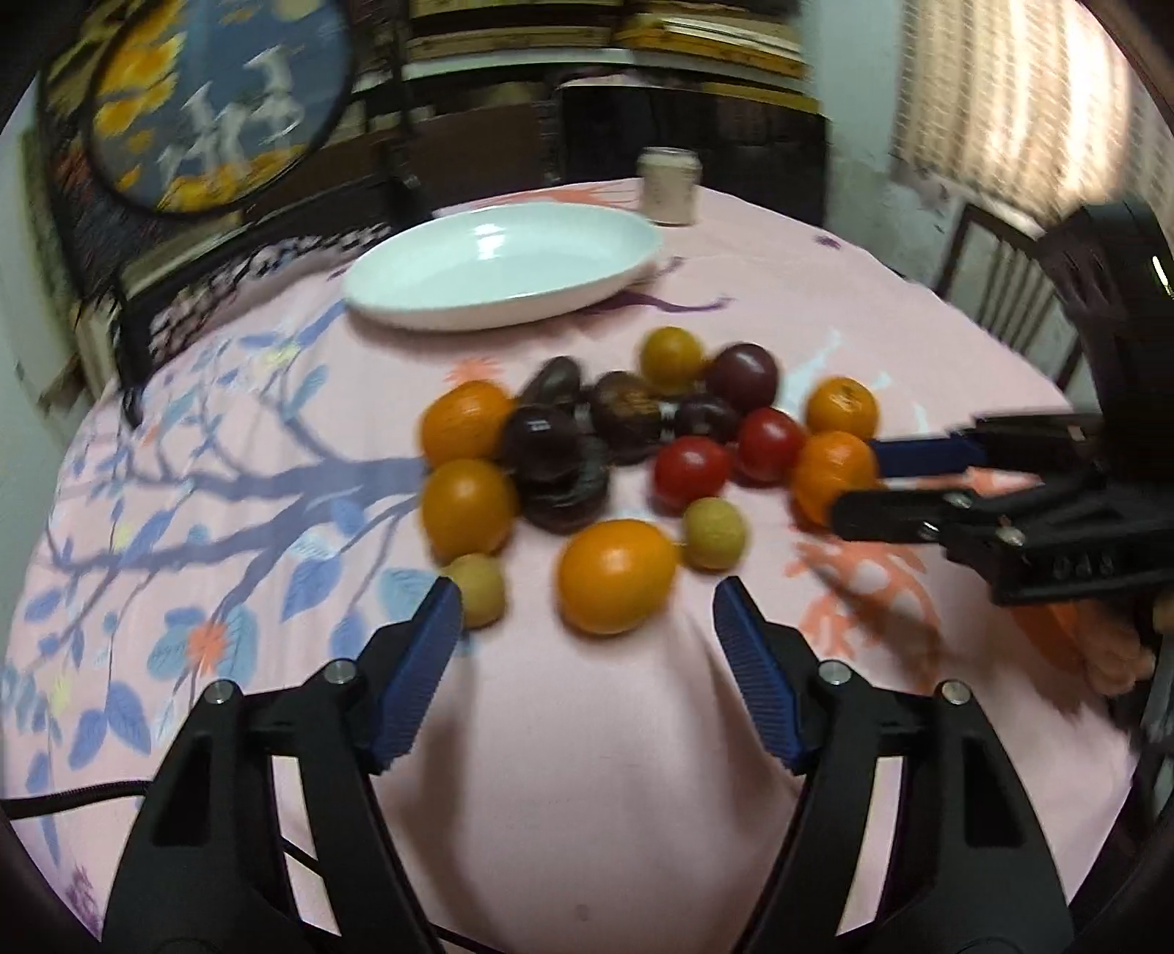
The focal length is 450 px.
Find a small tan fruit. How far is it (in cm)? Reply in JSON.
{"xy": [478, 588], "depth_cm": 14.0}
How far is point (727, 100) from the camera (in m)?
0.945
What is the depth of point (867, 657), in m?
0.128
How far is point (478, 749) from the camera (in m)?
0.116
